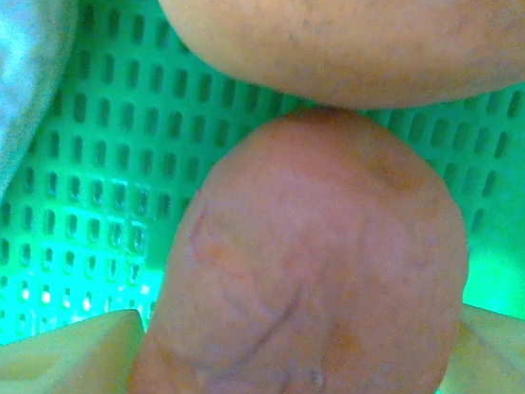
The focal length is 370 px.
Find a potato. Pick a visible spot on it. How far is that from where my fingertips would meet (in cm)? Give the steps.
Where the fingertips would meet: pixel (283, 322), depth ≈ 9.3 cm
Potato: pixel (314, 282), depth ≈ 6.1 cm
Ahead = object depth - fingertip depth = 6.1 - 9.3 = -3.2 cm
Right of the fingertips ≈ 0.5 cm
Down from the fingertips ≈ -1.9 cm
Straight-line distance = √(ahead² + right² + down²) = √((-3.2)² + 0.5² + (-1.9)²) = 3.8 cm
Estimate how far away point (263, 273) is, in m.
0.061
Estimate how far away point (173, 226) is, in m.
0.109
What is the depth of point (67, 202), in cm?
10.7
